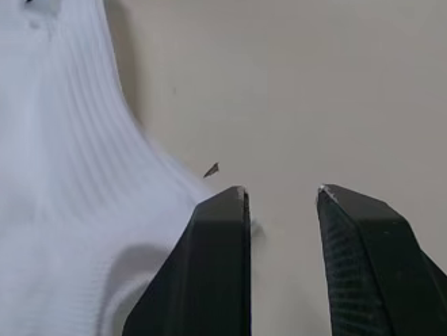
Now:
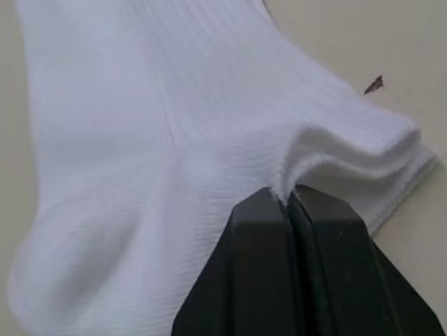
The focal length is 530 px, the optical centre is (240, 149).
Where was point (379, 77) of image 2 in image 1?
[216, 164]
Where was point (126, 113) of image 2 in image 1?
[7, 200]
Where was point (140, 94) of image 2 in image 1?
[19, 184]
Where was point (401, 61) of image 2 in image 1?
[232, 152]
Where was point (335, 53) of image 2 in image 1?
[182, 147]
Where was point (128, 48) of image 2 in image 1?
[10, 146]
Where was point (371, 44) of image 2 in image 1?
[210, 139]
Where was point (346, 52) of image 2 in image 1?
[191, 146]
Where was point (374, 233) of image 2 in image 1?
hidden
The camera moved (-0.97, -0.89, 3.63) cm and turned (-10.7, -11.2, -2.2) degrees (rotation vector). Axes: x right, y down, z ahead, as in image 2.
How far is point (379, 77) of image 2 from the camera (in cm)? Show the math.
In image 1: (216, 164)
Lens distortion: small
Corrected for the turn = (216, 164) rotated by (10.7, 11.2, 2.2) degrees = (322, 65)
Parallax in x = 322 - 379 = -57 px
Pixels from centre = 322 - 240 = 82 px
Depth = (focal length * move right - pixels from centre * move ahead) / parallax = (530 * (-0.97) - 82 * 3.63) / (-57) = (-514.1 - 297.66) / (-57) = -811.76 / (-57) = 14.2 cm
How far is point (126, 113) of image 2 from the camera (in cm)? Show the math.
In image 1: (7, 200)
Lens distortion: small
Corrected for the turn = (7, 200) rotated by (10.7, 11.2, 2.2) degrees = (122, 94)
Parallax in y = 94 - 113 = -19 px
Pixels from centre = 94 - 149 = -55 px
Depth = (focal length * move down - pixels from centre * move ahead) / parallax = (530 * (-0.89) - (-55) * 3.63) / (-19) = (-471.7 - (-199.65)) / (-19) = -272.05 / (-19) = 14.3 cm
